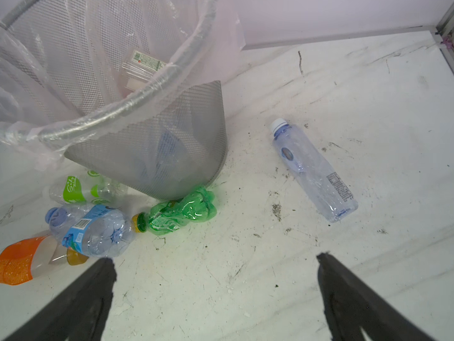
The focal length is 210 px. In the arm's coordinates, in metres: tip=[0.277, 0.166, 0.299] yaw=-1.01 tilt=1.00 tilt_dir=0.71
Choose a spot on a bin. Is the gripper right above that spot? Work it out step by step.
Bin: pixel (175, 144)
Going straight down, the gripper lands at: (252, 272)
Offset right in the picture ~ -0.064 m
Offset up in the picture ~ 0.120 m
Picture right, in the arm's axes = (cos(yaw), sin(yaw)) = (cos(-1.01), sin(-1.01)) = (0.532, -0.847)
Picture up, in the arm's axes = (-sin(yaw), cos(yaw)) = (0.847, 0.532)
Move = offset right * picture right + offset up * picture up = -0.064 * (0.532, -0.847) + 0.120 * (0.847, 0.532) = (0.068, 0.118) m
Target = tip + move = (0.277, 0.166) + (0.068, 0.118) = (0.345, 0.284) m
Distance to move = sqrt(0.068**2 + 0.118**2) = 0.136 m
Lined up (within 0.02 m)? 0.136 >= 0.02, so no
